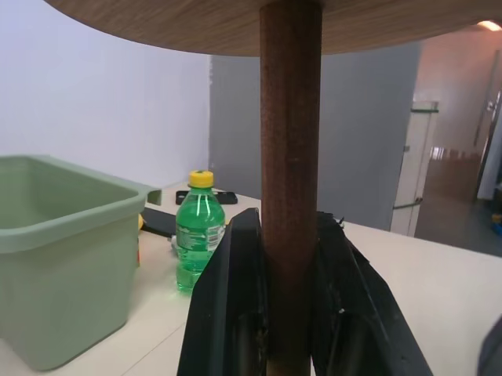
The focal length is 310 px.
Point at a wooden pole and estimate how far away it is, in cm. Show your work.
Location: (290, 23)
Opposite edges: (262, 188), (316, 188)
Span in pixels = 316 - 262 = 54 px
Actual span ~ 1.2 cm
Depth = focal length * actual span / span in pixels = 310 * 1.2 / 54 = 6.9 cm
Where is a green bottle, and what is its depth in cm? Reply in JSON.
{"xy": [201, 215], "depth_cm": 37.0}
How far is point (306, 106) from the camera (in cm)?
6.6
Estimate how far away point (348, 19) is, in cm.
8.1
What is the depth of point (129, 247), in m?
0.313
